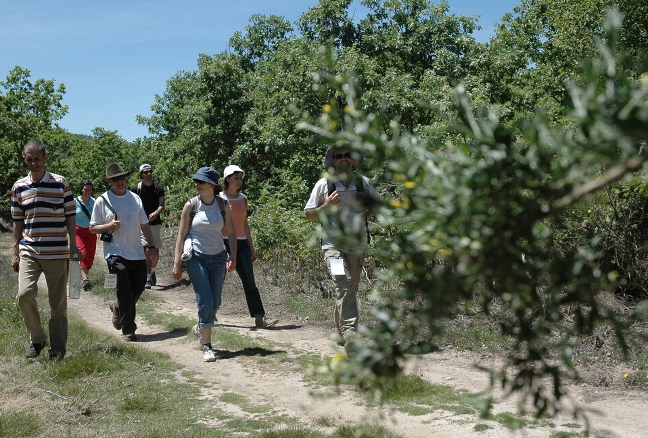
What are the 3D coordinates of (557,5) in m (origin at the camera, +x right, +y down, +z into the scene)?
(4.96, -4.56, 15.51)

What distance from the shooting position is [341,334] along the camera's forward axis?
699 centimetres

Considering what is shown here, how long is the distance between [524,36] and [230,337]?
74.3 ft

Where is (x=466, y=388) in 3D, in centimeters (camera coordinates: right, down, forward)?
(119, 142, 608)

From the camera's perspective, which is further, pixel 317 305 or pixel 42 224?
pixel 317 305

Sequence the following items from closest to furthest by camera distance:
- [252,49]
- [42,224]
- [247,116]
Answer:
[42,224], [247,116], [252,49]

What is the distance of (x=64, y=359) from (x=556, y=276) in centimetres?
588

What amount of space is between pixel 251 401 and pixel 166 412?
0.73 meters

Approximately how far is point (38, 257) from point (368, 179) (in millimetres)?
3146

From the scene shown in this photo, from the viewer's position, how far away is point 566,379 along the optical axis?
19.7 ft

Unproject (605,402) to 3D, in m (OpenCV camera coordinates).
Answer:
(2.16, 1.41, 5.56)

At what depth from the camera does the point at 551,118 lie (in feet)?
26.4

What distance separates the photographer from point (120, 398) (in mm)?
5811

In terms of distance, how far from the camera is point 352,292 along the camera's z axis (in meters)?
7.02

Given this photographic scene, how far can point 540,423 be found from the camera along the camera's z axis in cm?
505

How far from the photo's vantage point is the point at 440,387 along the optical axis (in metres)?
6.08

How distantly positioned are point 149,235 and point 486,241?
7336 millimetres

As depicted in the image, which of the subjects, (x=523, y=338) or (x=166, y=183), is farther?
(x=166, y=183)

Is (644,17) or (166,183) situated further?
(166,183)

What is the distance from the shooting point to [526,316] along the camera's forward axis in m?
1.88

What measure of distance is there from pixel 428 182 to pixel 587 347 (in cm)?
564

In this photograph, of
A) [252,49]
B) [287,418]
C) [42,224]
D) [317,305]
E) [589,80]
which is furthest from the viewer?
[252,49]

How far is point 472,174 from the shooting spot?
1.54m
